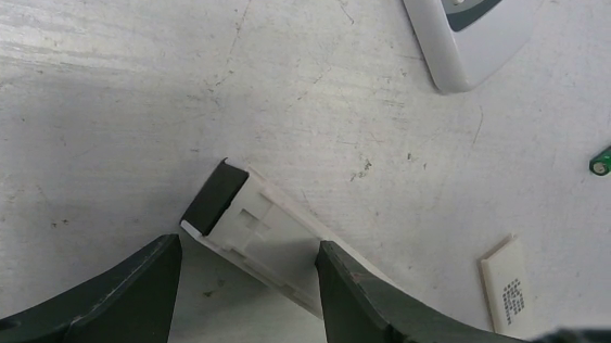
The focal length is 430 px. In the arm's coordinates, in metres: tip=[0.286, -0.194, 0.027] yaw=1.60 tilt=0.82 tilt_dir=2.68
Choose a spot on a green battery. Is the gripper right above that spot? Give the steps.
Green battery: pixel (600, 166)
Going straight down, the gripper lands at: (247, 248)
Error right in the image ≈ 0.232 m
Error up in the image ≈ 0.019 m
Image right, in the arm's axes = (cos(yaw), sin(yaw)) = (cos(1.60), sin(1.60)) = (-0.029, 1.000)
Image up, in the arm's axes = (-sin(yaw), cos(yaw)) = (-1.000, -0.029)
Move = error right × image right + error up × image up = 0.232 × (-0.029, 1.000) + 0.019 × (-1.000, -0.029) = (-0.026, 0.231) m
New position = tip + move = (0.286, -0.194) + (-0.026, 0.231) = (0.260, 0.037) m
Distance to move = √((-0.026)² + 0.231²) = 0.232 m
Lined up (within 0.02 m)? 0.232 ≥ 0.02, so no
